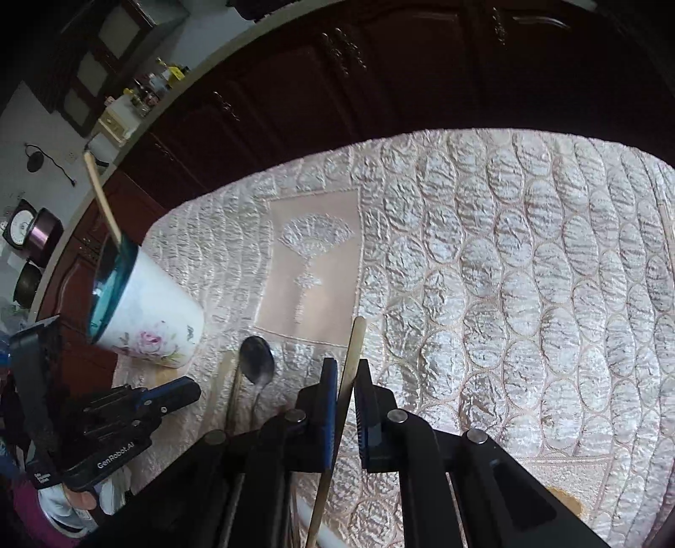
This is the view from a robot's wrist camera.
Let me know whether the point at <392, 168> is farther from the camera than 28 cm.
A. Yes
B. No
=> B
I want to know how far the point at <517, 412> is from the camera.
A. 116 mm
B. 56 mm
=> A
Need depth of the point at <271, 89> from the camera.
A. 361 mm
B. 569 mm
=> B
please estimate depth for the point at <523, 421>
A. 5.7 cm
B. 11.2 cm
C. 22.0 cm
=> B
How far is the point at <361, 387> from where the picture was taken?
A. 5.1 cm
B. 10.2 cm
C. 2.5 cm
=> B
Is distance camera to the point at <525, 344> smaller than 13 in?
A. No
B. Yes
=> B
